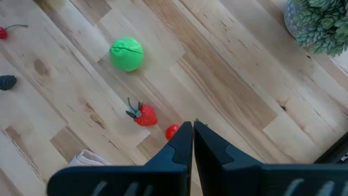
Question for the scene: gripper goes 6cm ahead in its facing direction — is the strawberry @ (144, 115) still beyond it? (yes/no)
Yes.
In this picture, the strawberry @ (144, 115) is left of the gripper or right?
Left.
